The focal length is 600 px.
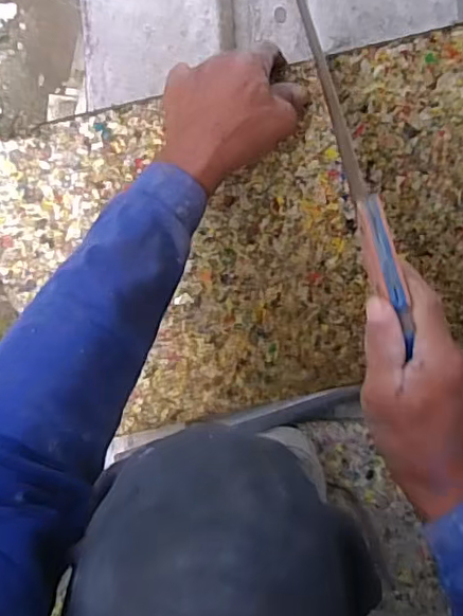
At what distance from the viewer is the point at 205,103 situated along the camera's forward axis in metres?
0.42

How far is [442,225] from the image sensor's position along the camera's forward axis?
538mm

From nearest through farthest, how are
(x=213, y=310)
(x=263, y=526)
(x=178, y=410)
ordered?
(x=263, y=526) < (x=213, y=310) < (x=178, y=410)

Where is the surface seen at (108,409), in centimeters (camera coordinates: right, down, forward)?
(-7.0, 5.7, 36.6)

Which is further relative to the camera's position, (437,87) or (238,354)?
(238,354)

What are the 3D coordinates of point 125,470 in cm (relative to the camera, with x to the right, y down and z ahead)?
(-4.9, 7.5, 30.1)

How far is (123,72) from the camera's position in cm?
63.8

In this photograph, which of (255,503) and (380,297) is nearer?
(255,503)

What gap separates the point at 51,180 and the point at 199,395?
0.26 m

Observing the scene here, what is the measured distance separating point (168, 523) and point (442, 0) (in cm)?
59.3

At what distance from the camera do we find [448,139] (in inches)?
19.59

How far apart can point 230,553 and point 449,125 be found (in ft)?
1.30

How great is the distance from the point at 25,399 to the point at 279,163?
0.934 feet

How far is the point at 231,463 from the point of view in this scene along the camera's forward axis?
28.0cm

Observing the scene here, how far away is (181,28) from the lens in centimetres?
62.6

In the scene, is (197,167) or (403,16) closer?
(197,167)

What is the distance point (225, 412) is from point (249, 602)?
0.39 m

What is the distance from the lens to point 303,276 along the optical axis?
0.56 meters

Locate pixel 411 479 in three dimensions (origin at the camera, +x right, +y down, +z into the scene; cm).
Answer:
(10.7, 10.0, 36.2)

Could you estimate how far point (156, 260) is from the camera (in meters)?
0.38

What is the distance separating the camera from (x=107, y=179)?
1.678 feet

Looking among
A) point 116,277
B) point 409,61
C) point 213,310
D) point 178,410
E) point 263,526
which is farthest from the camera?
point 178,410

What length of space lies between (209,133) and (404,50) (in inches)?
7.36
